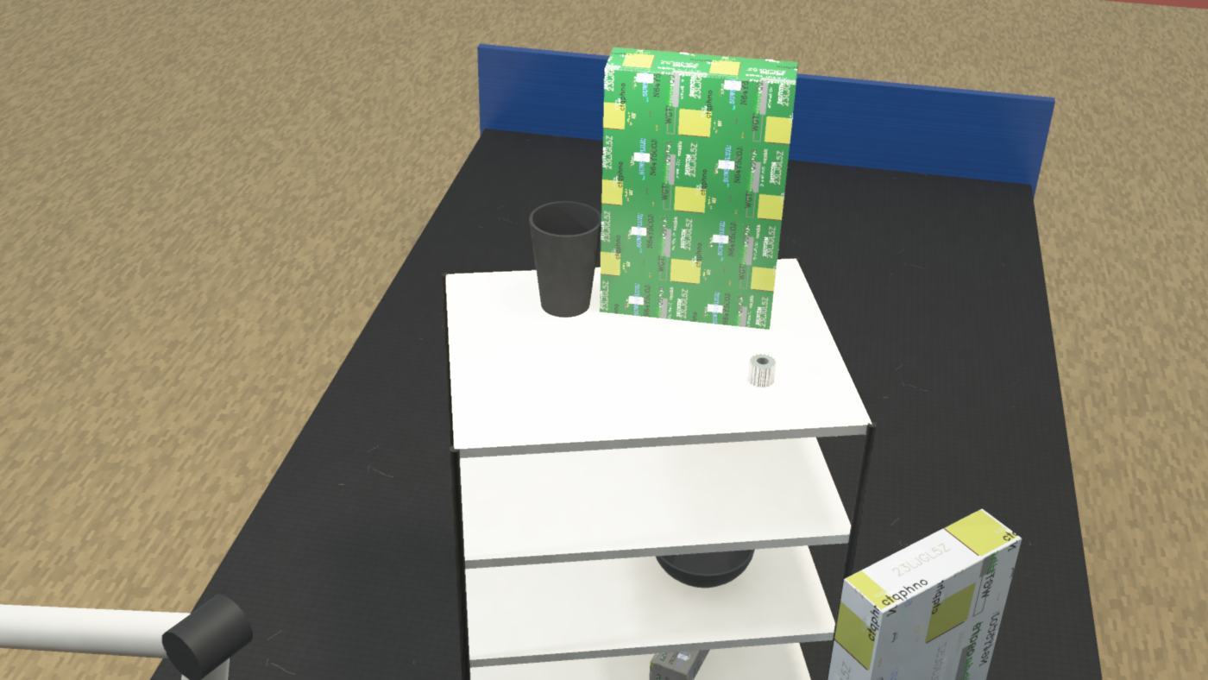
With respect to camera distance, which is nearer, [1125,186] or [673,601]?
[673,601]

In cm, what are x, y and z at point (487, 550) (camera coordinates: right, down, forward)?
(-11.6, 21.0, 137.7)

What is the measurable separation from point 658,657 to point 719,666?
85 mm

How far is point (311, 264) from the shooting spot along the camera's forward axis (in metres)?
3.67

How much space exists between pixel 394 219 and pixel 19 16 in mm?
2145

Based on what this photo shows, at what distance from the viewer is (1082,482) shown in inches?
117.61

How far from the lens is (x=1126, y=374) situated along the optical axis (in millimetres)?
3327

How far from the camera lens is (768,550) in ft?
5.22

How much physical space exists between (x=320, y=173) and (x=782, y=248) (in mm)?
2032

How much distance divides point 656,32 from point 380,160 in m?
1.39

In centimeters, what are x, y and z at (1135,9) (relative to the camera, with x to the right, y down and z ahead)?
(207.3, -129.1, 538.8)

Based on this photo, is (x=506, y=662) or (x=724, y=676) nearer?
(x=506, y=662)

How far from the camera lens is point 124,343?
3348 millimetres

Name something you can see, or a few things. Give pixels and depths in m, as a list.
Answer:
- gear [761,370]: 1.365 m
- cup [565,255]: 1.420 m

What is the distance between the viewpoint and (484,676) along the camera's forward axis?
1610mm

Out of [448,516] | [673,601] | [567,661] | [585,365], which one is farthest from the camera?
[448,516]

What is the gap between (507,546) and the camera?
54.43 inches

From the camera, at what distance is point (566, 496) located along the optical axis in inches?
57.00
